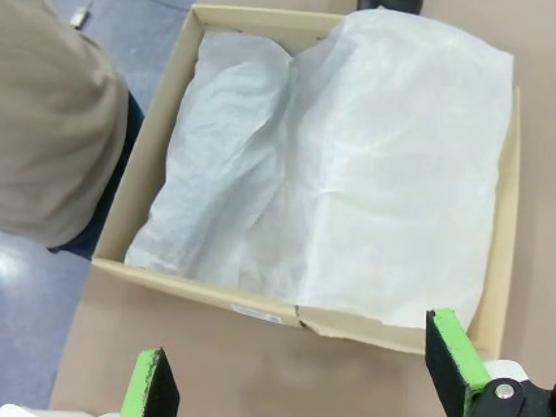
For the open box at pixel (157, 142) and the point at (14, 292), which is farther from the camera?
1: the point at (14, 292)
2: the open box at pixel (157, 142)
1
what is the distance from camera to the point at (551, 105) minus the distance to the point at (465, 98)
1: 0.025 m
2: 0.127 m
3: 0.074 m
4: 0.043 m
2
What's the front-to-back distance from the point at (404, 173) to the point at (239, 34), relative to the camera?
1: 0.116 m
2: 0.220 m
1
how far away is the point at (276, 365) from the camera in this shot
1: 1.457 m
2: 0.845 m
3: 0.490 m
3
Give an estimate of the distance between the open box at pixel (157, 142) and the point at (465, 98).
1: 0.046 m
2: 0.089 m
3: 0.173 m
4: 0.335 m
4
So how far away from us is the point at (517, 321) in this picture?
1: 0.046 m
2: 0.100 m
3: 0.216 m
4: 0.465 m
4
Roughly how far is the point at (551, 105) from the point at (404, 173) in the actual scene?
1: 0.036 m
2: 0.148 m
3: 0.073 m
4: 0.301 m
4
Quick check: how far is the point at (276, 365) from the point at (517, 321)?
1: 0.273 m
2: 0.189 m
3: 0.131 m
1
